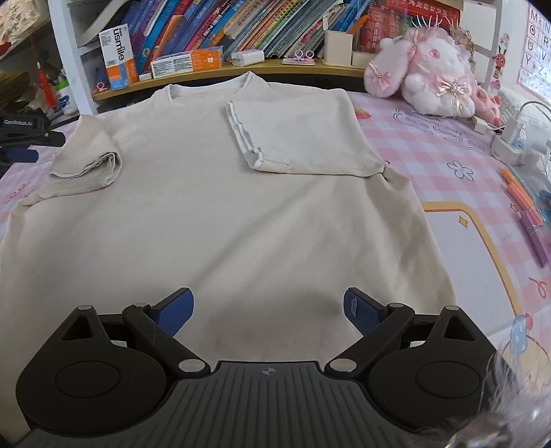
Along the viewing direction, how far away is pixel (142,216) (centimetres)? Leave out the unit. 21.8
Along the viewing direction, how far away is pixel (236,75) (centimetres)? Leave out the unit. 42.5
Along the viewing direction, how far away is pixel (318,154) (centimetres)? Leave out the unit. 26.1
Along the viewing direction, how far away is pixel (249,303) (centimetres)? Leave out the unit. 16.1
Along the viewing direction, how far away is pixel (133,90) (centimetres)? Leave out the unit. 42.8
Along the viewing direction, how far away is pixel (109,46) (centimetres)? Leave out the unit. 33.8
